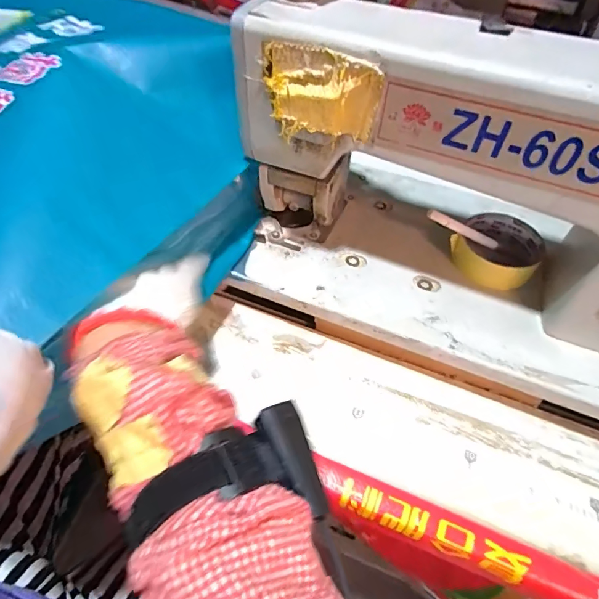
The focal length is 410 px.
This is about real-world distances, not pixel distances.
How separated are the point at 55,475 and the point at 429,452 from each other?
16.52 inches

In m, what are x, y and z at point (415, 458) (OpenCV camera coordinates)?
(0.098, 0.135, 0.351)

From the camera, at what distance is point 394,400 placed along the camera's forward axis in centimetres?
38.6

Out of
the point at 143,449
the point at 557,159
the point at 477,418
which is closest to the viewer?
the point at 143,449

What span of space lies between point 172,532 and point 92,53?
377mm

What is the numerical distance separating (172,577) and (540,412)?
34.7 cm

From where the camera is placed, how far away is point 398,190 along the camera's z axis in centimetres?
51.2

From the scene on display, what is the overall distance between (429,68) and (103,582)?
0.508m

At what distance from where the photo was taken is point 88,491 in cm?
79.3

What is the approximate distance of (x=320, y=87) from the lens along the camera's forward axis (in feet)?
0.970

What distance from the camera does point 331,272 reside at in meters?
0.411

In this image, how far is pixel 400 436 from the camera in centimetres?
36.5

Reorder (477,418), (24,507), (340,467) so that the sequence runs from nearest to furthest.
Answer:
1. (340,467)
2. (477,418)
3. (24,507)

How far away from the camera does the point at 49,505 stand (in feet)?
1.522

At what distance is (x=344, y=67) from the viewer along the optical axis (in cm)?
28.1

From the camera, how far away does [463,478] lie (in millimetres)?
341

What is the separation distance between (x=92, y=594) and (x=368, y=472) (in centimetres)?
27.4

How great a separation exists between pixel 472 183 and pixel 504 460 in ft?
0.766

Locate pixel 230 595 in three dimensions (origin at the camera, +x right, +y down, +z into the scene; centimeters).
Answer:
(-2.8, 12.1, 16.9)

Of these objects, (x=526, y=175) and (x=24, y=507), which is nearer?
(x=526, y=175)

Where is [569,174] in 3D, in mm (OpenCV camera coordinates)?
(179, -83, 275)

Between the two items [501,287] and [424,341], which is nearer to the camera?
[424,341]

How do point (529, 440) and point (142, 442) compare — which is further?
point (529, 440)
